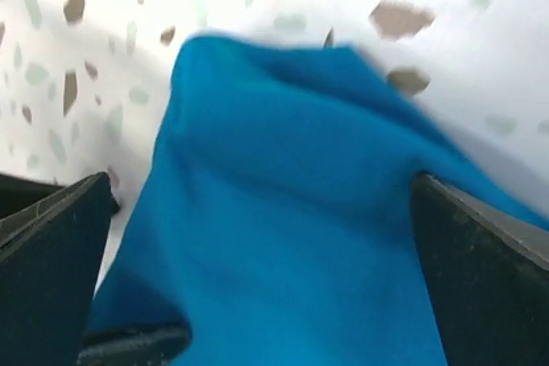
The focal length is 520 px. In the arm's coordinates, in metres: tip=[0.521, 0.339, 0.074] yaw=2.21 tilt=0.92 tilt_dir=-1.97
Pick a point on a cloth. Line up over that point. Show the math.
Cloth: pixel (269, 231)
Going straight down, the gripper lands at: (303, 171)
Error right in the image ≈ -0.015 m
Error up in the image ≈ -0.024 m
Image right, in the arm's axes = (cos(yaw), sin(yaw)) = (cos(2.21), sin(2.21)) = (-0.597, 0.803)
Image up, in the arm's axes = (-sin(yaw), cos(yaw)) = (-0.803, -0.597)
Move = error right × image right + error up × image up = -0.015 × (-0.597, 0.803) + (-0.024) × (-0.803, -0.597) = (0.028, 0.002) m
Goal = tip + move = (0.521, 0.339) + (0.028, 0.002) = (0.549, 0.341) m
Distance to move = √(0.028² + 0.002²) = 0.028 m
Lined up before the move (within 0.02 m)? 0.028 ≥ 0.02, so no
